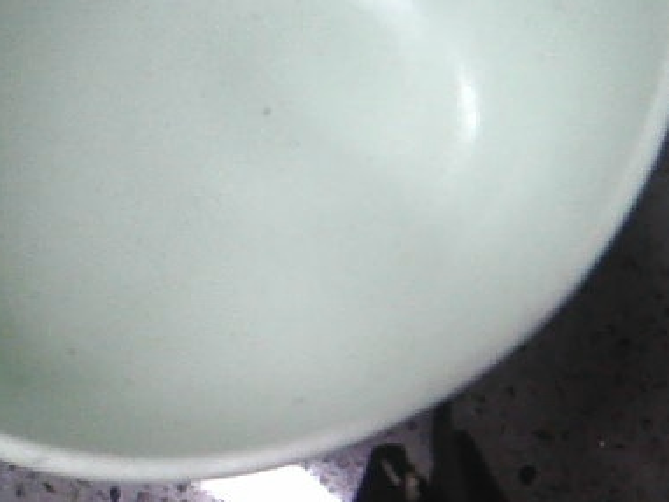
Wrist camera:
Input: So how far away from us is the surface at (93, 242) in this picture, in cm? Number only.
Output: 15.2
Input: Camera-to-surface at (461, 452) range, in cm? Number only.
Output: 10.8
Input: Checking: how far is the surface at (212, 207) from my camera right now, in cm? Number only.
Output: 15.7
Input: What is the direct line distance between the surface at (93, 242) and the surface at (454, 177), in cm? Number only.
Output: 6.3
